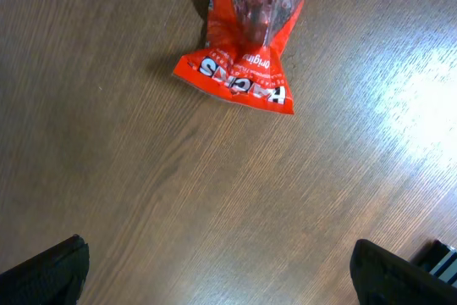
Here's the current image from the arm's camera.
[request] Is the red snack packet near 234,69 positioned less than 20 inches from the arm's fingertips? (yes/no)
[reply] yes
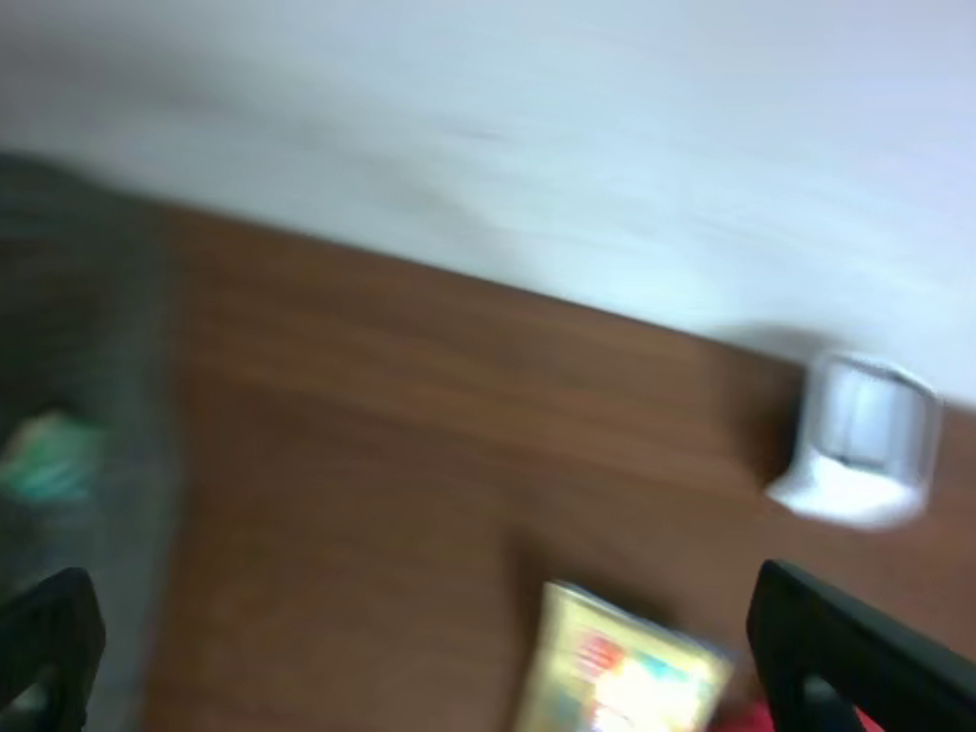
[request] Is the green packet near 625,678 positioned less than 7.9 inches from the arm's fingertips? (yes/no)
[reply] no
